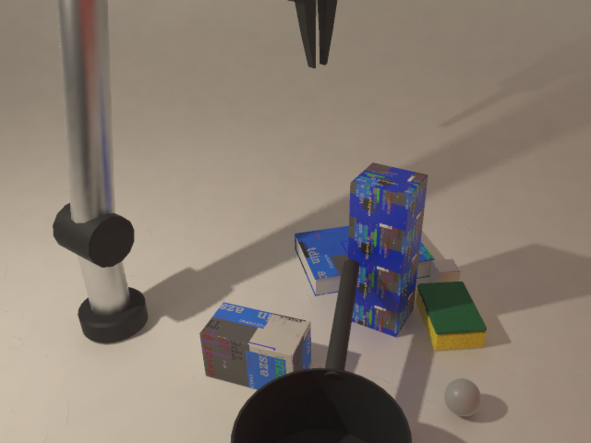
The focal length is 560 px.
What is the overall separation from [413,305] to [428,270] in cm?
9.5

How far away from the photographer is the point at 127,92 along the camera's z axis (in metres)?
1.731

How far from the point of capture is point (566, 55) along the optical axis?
2041 millimetres

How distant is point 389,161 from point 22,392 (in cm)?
86.3

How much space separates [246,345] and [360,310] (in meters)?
0.192

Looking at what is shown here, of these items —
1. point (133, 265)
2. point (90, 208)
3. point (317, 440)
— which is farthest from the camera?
point (133, 265)

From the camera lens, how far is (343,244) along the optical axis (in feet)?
3.021

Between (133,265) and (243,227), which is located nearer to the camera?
(133,265)

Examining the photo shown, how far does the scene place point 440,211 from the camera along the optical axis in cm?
107.0

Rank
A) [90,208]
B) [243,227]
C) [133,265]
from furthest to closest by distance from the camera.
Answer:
[243,227] → [133,265] → [90,208]

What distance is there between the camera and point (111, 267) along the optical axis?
74.5cm

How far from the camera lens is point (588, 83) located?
68.89 inches

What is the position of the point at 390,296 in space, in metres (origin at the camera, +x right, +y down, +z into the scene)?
(0.127, 0.101, 0.745)

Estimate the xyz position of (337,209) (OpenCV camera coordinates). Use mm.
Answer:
(82, -24, 1088)

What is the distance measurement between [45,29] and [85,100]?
7.086 ft

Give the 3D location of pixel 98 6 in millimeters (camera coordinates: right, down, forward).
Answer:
(-214, -234, 621)

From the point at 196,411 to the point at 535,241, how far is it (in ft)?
2.124

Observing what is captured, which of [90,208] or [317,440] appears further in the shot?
[90,208]

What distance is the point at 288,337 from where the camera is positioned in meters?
0.674

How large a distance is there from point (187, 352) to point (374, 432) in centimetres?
28.3

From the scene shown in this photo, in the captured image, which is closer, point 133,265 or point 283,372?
point 283,372

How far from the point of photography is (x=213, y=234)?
101.7 centimetres

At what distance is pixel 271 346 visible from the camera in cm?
66.2
